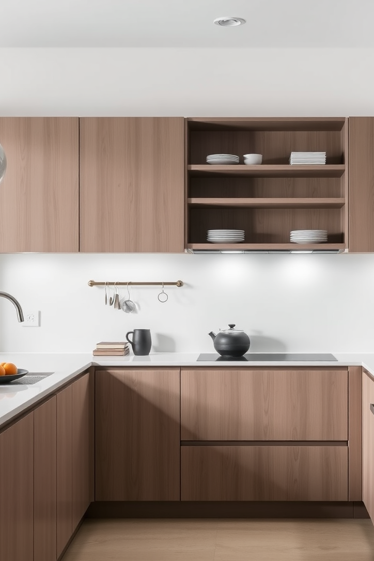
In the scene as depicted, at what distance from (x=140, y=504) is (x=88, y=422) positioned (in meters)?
0.59

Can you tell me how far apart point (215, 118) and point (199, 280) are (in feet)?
3.17

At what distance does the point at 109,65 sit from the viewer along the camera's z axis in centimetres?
413

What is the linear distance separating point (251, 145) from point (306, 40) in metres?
0.68

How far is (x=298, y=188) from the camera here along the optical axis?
13.2ft

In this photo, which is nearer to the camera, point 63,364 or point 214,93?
point 63,364

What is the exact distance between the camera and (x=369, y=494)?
3.21 metres

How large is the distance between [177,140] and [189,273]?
0.82 m

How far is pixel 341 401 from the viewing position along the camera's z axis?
3.50 meters

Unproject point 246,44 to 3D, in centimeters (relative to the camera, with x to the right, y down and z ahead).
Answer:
(36, -141, 400)

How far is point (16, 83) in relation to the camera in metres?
4.15

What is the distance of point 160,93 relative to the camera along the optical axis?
4.11 metres

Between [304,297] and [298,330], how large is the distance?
0.21 m

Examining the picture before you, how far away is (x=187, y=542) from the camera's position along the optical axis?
10.7 feet

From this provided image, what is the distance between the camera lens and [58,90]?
4.14 meters

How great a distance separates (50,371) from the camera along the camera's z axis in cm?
322

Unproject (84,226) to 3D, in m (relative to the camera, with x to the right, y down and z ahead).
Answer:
(-0.57, -0.30, 3.77)

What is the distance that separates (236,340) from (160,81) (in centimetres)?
166

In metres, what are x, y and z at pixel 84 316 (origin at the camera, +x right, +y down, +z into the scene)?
(-0.63, 0.23, 4.13)
